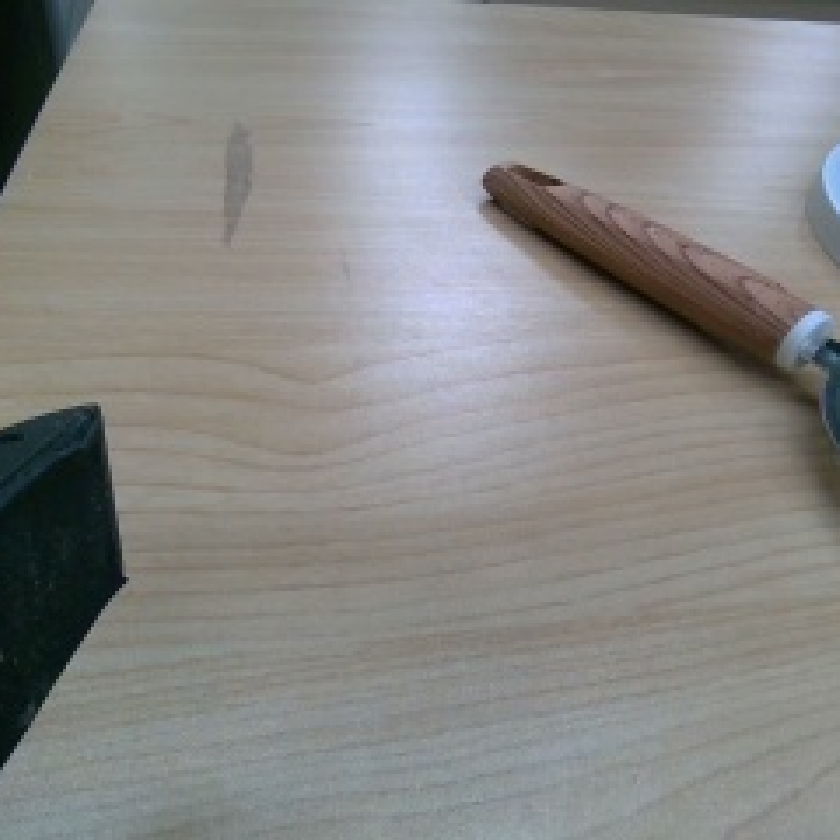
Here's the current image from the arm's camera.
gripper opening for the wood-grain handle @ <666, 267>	21 millimeters
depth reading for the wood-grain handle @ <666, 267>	215 millimeters
